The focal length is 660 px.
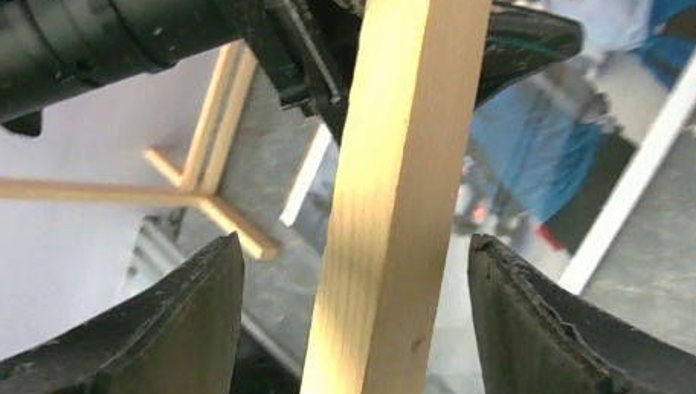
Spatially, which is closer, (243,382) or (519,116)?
(519,116)

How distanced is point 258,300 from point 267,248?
2.42 inches

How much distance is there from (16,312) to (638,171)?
733 mm

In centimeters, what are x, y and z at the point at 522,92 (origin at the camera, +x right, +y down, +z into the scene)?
(13.1, -7.9, 48.9)

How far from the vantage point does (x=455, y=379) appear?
0.52 m

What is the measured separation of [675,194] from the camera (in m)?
0.41

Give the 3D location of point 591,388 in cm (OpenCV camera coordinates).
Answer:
(2.6, 2.1, 7.1)

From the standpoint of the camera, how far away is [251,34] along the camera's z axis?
0.647 ft

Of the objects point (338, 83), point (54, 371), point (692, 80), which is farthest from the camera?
point (692, 80)

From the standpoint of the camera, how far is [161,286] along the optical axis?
0.364ft

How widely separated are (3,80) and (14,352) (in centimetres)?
74.1

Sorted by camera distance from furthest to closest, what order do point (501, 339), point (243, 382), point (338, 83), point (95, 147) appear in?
point (95, 147)
point (243, 382)
point (338, 83)
point (501, 339)

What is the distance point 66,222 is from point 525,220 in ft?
1.92

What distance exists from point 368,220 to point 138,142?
75.2 centimetres

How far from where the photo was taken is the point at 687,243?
1.332 ft

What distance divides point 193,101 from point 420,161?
741 millimetres

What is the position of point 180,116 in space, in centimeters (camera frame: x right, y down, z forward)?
(-21.4, -10.4, 85.1)

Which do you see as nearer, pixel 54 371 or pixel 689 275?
pixel 54 371

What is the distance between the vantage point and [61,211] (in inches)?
31.85

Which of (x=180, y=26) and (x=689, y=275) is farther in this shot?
(x=689, y=275)

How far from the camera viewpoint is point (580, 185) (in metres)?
0.45

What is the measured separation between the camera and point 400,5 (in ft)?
0.44

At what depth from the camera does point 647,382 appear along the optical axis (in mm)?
68
